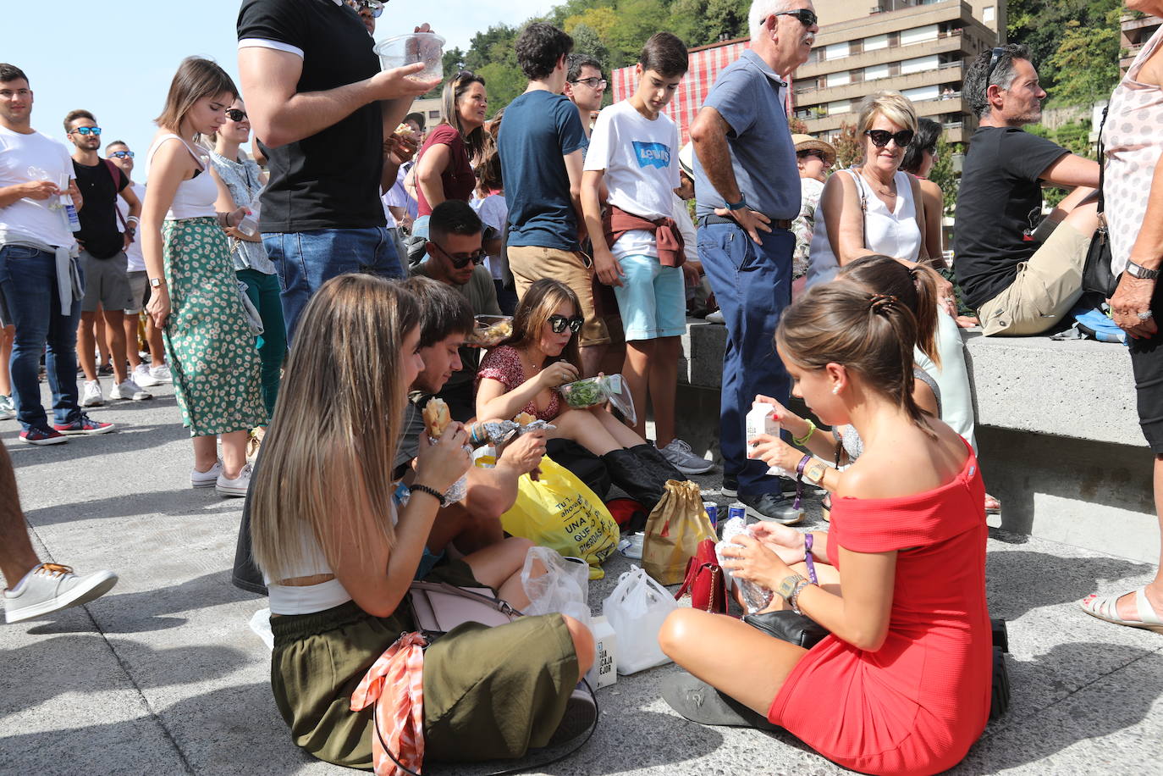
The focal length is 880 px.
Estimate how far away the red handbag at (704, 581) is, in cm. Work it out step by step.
Edges: (706, 539), (706, 611)
Actual span ≈ 22.7 cm
Span in the image = 611 − 539 = 72 px
Distance from the camera = focal length × actual span ÷ span in the image = 880 × 22.7 ÷ 72 = 277.4 cm
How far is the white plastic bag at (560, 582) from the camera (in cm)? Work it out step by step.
Edges: (530, 548), (588, 628)
Actual span ≈ 31.1 cm
Span in the image = √((588 − 530)² + (628 − 548)²) = 99 px
Distance from the camera = focal length × actual span ÷ span in the image = 880 × 31.1 ÷ 99 = 276.4 cm
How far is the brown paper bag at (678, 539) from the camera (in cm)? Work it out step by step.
Edges: (677, 480), (677, 585)
Actual span ≈ 39.4 cm
Span in the image = 585 − 480 = 105 px
Distance from the camera = focal length × actual span ÷ span in the image = 880 × 39.4 ÷ 105 = 330.2 cm
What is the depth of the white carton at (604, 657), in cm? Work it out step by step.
Edges: (602, 615), (601, 689)
Actual span ≈ 20.9 cm
Span in the image = √((602 − 601)² + (689 − 615)²) = 74 px
Distance from the camera = focal length × actual span ÷ span in the image = 880 × 20.9 ÷ 74 = 248.5 cm
